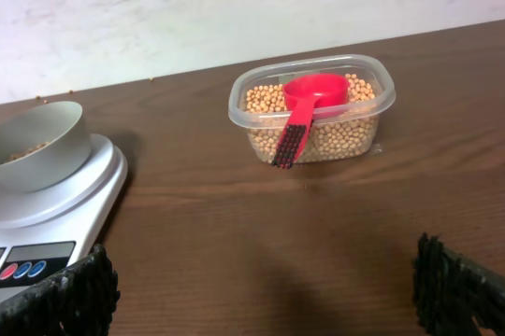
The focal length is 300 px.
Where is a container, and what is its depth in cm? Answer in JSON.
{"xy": [346, 122], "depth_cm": 28.0}
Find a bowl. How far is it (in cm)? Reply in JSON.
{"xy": [50, 122], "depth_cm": 36.2}
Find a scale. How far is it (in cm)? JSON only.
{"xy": [30, 233], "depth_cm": 28.7}
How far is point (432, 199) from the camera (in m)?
0.263
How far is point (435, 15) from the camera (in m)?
0.519
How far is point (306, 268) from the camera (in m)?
0.236
